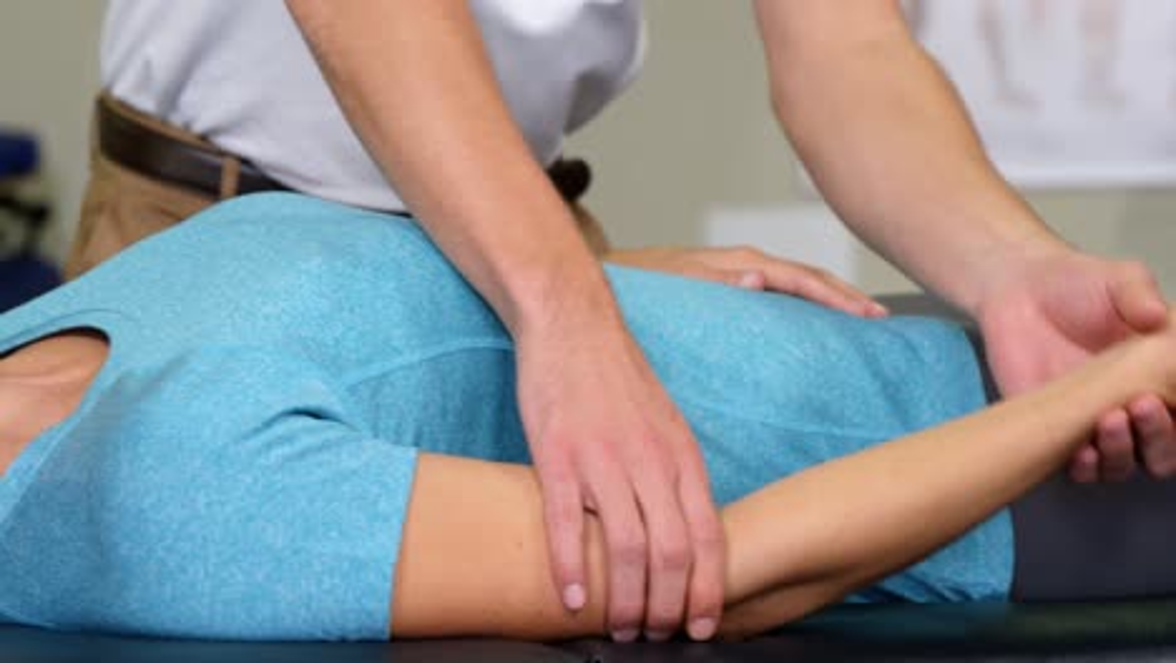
When you look at this picture and think about how far things are from the camera, which would you say is nearer, the brown leather belt at [212, 161] or point [953, 377]?
point [953, 377]
What distance separates point [144, 13] from the camera in meters? Digits only.
2.19
Which sits in front relative to the camera, point [209, 365] or point [853, 76]?
point [209, 365]
